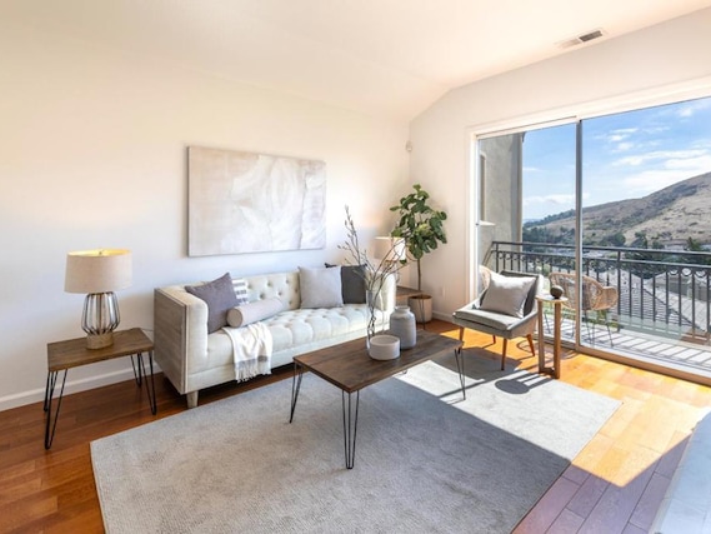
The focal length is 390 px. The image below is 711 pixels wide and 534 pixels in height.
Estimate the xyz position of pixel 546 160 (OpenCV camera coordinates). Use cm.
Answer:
(205, -113, 403)

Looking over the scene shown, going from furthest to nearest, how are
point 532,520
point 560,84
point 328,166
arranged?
point 328,166
point 560,84
point 532,520

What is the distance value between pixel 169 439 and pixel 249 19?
10.2 feet

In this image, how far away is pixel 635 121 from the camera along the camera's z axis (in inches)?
134

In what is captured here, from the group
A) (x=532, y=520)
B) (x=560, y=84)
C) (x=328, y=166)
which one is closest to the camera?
(x=532, y=520)

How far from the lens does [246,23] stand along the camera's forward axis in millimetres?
3139

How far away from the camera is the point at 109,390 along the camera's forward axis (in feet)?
10.3

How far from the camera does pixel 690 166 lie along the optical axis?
3.12 m

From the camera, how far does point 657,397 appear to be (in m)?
2.80

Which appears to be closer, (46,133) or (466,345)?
(46,133)

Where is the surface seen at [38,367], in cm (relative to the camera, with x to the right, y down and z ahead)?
(-234, 74, 297)

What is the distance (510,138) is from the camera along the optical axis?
4376 mm

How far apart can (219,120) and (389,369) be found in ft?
9.23

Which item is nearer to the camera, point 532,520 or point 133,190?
point 532,520

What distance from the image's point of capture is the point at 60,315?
3.02 m

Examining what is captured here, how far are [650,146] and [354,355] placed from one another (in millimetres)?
3225

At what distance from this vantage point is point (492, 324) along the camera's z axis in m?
3.34

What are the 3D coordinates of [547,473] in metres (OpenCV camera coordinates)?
(1.03, 1.10, 2.01)

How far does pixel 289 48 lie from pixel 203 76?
82cm

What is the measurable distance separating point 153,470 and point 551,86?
4.51 m

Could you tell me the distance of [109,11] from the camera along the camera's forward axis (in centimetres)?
283

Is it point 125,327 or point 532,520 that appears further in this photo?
point 125,327

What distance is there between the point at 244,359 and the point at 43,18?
9.09 ft
